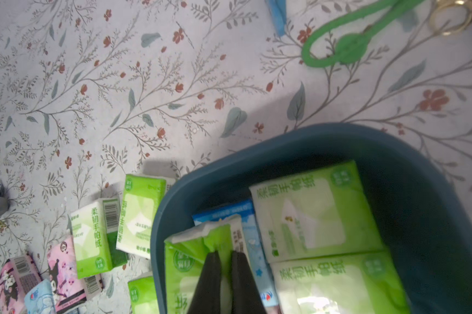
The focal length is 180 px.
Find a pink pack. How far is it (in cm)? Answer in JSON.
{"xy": [74, 291], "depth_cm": 20.6}
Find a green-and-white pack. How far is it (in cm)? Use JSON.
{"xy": [312, 209], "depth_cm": 12.1}
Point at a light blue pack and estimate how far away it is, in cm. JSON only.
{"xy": [243, 208], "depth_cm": 14.0}
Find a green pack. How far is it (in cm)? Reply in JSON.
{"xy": [338, 290], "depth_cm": 11.3}
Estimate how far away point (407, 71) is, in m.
0.136
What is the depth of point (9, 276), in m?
0.257
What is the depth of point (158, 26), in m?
0.231
